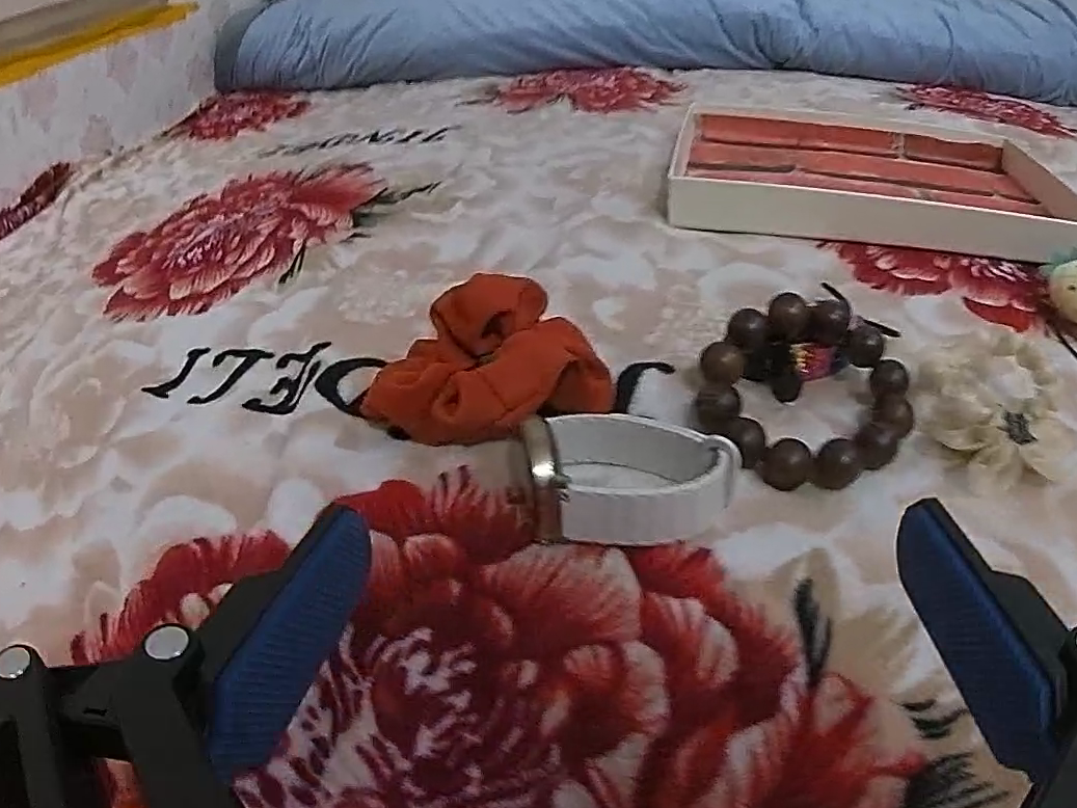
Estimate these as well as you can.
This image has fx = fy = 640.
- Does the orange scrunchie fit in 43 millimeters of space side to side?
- nope
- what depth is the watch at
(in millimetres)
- about 242 millimeters
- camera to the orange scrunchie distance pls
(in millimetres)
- about 237 millimeters
